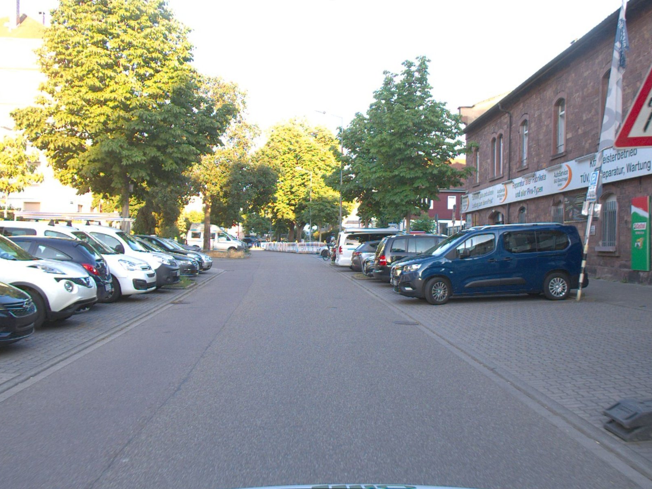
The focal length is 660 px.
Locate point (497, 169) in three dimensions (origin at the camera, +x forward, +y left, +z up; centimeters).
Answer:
(3417, -893, 372)

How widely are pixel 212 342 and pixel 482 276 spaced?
8.05 metres

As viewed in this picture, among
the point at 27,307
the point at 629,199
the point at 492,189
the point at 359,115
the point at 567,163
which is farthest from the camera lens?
the point at 359,115

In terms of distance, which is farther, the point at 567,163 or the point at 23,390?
the point at 567,163

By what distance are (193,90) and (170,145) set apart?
6.10 ft

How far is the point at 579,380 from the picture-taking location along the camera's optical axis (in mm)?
7421

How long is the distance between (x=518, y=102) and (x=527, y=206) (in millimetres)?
5042

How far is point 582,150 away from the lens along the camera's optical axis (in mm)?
23186

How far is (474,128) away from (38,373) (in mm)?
33949

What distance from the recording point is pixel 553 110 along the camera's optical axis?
26.1 m

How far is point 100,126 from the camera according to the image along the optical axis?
2118 centimetres

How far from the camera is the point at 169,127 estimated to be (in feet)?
73.3

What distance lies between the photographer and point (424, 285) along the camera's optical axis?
1583 centimetres

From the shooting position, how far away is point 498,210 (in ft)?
111

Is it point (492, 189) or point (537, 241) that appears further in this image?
point (492, 189)

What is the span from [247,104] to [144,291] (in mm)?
36930

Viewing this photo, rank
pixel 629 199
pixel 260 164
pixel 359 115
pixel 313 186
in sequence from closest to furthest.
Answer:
pixel 629 199
pixel 359 115
pixel 260 164
pixel 313 186

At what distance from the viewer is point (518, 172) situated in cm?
3034

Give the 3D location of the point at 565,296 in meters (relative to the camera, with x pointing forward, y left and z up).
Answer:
(16.01, -5.84, -1.20)

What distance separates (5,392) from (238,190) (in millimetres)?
41230

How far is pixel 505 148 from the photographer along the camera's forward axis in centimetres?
3262

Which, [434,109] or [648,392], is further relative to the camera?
[434,109]

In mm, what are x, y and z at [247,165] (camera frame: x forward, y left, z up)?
(49581, 5878, 5674)
